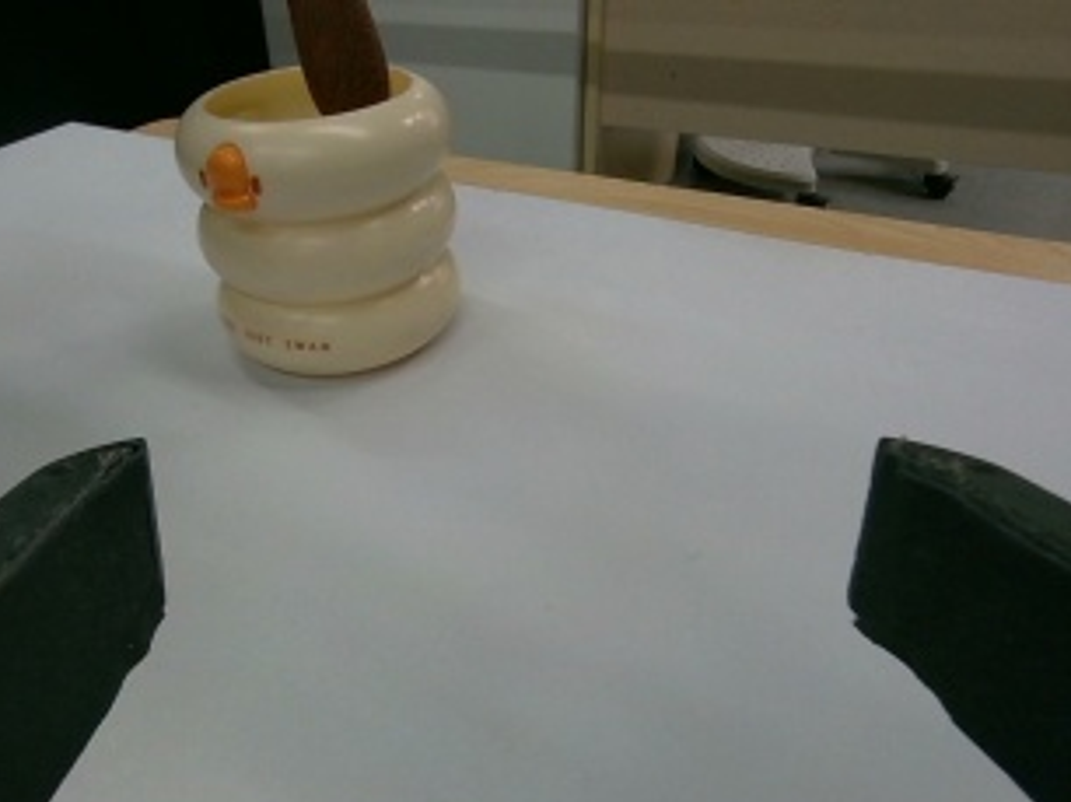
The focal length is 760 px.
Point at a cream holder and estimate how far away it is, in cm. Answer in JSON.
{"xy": [323, 187], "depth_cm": 25.3}
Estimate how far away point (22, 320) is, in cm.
36.3
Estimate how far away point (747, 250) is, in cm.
37.0
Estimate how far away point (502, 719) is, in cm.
18.4
